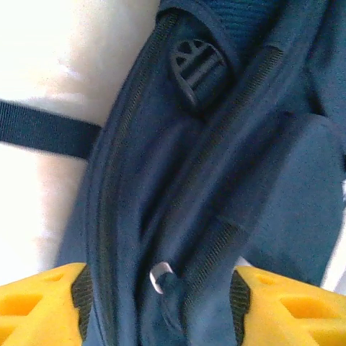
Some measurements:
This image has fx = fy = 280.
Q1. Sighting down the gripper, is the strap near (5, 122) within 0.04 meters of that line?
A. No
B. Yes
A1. A

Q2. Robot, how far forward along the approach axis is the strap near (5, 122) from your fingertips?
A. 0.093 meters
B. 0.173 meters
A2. A

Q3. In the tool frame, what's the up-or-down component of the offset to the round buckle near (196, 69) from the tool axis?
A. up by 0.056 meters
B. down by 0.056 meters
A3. A

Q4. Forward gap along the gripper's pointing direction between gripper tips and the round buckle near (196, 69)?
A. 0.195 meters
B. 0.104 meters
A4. B

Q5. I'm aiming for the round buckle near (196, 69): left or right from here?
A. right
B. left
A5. A

